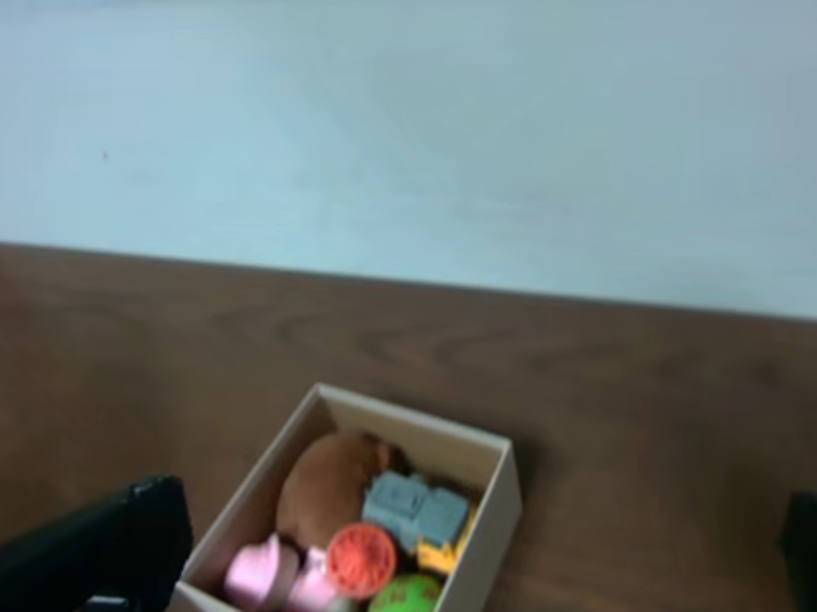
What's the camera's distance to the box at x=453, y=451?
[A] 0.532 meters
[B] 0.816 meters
A
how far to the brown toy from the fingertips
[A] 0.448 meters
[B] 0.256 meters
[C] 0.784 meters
A
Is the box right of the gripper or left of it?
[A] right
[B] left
B
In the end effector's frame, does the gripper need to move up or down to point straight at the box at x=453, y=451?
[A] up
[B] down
B
